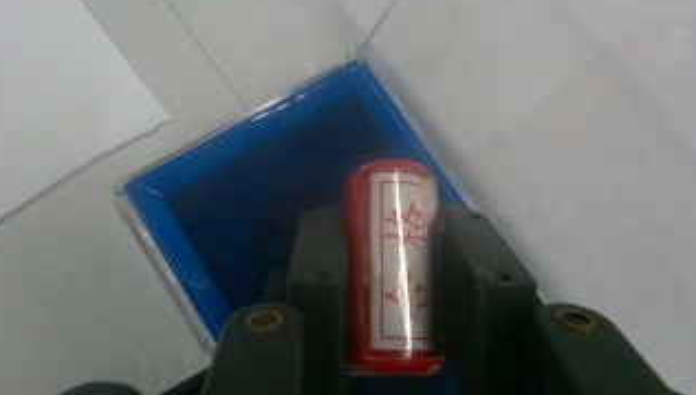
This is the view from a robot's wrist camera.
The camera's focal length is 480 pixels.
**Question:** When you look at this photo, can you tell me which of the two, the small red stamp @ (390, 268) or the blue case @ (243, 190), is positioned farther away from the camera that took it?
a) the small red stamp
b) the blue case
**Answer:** b

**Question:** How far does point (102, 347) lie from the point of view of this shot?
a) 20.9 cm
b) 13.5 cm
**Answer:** b

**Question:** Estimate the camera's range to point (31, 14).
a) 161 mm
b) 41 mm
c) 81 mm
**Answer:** a

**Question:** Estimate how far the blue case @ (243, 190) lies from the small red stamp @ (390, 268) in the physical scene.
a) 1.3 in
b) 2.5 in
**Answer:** b

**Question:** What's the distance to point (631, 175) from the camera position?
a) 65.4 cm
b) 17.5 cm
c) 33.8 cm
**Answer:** b

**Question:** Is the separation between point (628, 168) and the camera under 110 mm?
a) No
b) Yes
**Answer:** a

